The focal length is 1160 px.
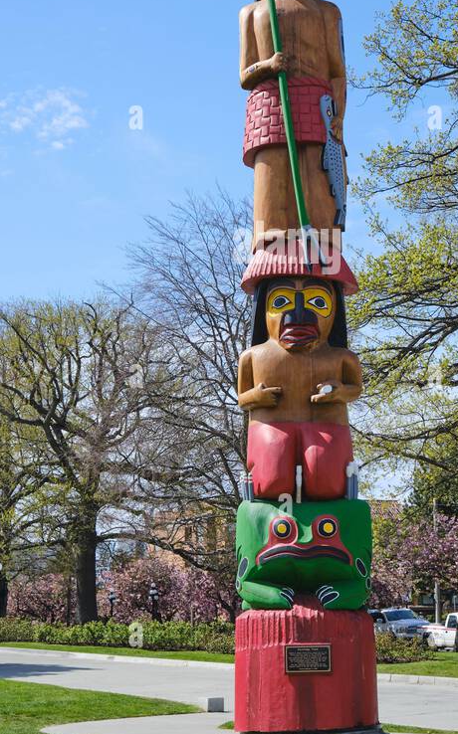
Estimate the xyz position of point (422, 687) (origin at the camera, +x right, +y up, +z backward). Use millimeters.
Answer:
(4037, -6664, -24405)

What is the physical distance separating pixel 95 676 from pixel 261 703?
1395 cm

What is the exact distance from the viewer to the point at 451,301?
21488 millimetres

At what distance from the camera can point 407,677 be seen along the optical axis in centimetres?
2619

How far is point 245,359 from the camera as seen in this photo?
46.1 feet

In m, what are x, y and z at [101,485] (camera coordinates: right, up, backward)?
(-4.09, -3.80, -37.78)

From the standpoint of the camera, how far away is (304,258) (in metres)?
13.8

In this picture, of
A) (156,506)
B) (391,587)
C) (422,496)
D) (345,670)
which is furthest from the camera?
(391,587)

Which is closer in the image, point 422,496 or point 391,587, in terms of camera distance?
point 422,496

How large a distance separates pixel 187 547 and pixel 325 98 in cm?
2526

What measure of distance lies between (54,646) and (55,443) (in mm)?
7179

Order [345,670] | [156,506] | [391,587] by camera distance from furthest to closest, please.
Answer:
[391,587]
[156,506]
[345,670]

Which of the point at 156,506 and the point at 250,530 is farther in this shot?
the point at 156,506

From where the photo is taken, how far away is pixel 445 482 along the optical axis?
2550cm

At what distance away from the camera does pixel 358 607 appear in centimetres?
1319

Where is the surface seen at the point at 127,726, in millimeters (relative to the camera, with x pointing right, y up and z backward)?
(-1350, -4837, -16055)

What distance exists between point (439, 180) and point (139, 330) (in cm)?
1873

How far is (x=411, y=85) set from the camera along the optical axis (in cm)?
2156

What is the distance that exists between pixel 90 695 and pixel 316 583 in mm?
8637

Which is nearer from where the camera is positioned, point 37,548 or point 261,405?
point 261,405

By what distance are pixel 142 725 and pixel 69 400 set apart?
2588 centimetres

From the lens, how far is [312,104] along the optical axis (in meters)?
14.2

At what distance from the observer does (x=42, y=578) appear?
52092 millimetres
